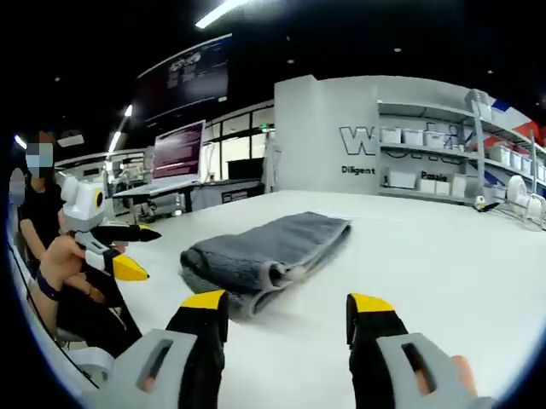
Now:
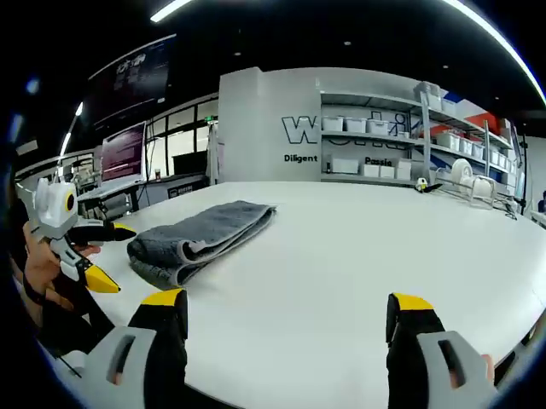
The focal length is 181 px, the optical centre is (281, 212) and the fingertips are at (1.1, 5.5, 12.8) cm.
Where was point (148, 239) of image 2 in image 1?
[212, 252]
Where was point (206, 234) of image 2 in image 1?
[288, 252]
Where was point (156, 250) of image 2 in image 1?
[225, 269]
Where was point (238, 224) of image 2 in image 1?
[318, 240]
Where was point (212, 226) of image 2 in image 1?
[292, 241]
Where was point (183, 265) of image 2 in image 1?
[263, 292]
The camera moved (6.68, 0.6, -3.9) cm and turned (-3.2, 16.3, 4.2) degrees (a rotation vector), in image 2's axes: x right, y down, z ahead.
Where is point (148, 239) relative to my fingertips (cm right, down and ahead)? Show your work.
Same point in image 1: (212, 252)
Lens distortion: too large to triangulate
Estimated depth ~ 22.5 cm
Right of the camera ~ -20.8 cm
Down from the camera ~ 4.3 cm
Offset = (right, down, depth) - fingertips = (-20.8, 4.3, 22.5) - (1.1, 5.5, 12.8) = (-21.9, -1.2, 9.7) cm
Would the fingertips close on that exact spot? no
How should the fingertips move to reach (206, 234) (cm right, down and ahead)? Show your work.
Same point in image 1: (288, 252)
Lens distortion: too large to triangulate
Estimated depth ~ 30.5 cm
Right of the camera ~ -13.5 cm
Down from the camera ~ 4.1 cm
Offset = (right, down, depth) - fingertips = (-13.5, 4.1, 30.5) - (1.1, 5.5, 12.8) = (-14.6, -1.4, 17.7) cm
Would the fingertips close on that exact spot? no
